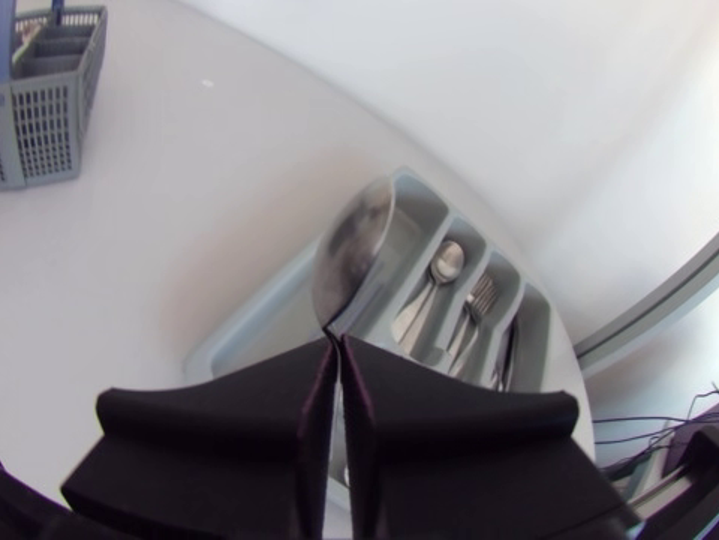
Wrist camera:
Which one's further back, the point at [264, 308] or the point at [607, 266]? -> The point at [607, 266] sits farther back.
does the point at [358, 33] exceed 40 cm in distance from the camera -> Yes.
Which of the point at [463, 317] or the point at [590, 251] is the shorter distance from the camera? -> Closer: the point at [463, 317]
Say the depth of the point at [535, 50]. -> Close to 45.5 cm.
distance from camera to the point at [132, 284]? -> About 22.7 cm.
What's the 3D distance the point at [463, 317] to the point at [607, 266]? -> Close to 49.5 cm.
